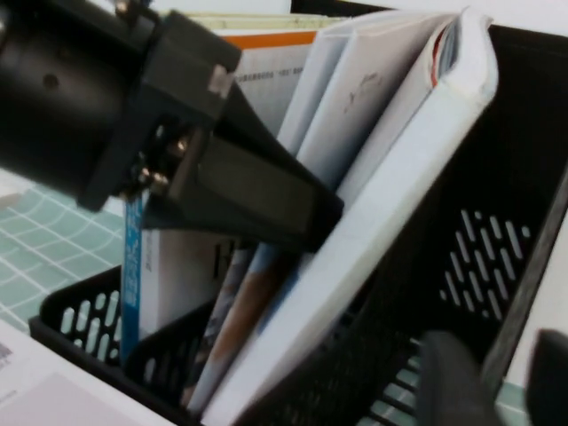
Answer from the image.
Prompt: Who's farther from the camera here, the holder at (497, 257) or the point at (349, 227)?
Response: holder at (497, 257)

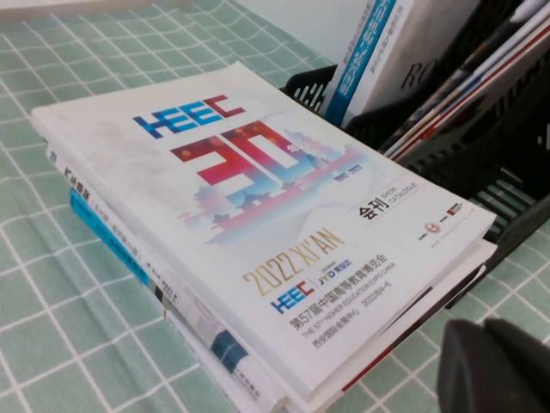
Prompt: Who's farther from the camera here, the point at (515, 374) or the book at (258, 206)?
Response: book at (258, 206)

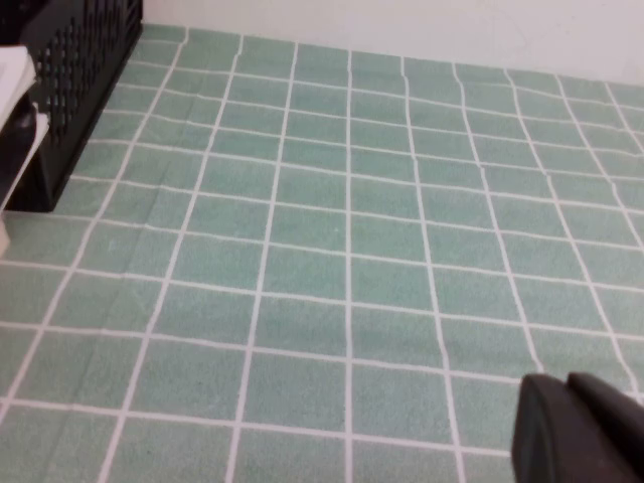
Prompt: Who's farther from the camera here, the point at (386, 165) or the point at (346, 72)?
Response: point at (346, 72)

